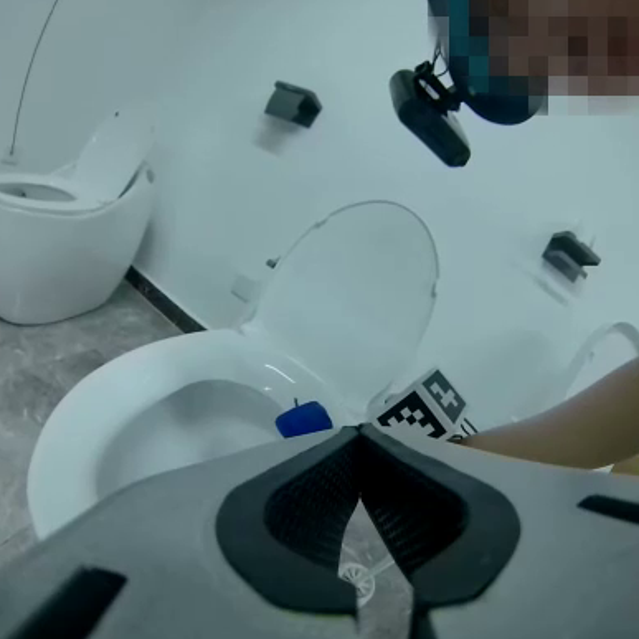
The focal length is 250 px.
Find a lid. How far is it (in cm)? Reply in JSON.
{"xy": [347, 302], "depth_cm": 53.1}
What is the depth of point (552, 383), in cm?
78.2
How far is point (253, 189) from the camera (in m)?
0.880
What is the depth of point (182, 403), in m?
0.338
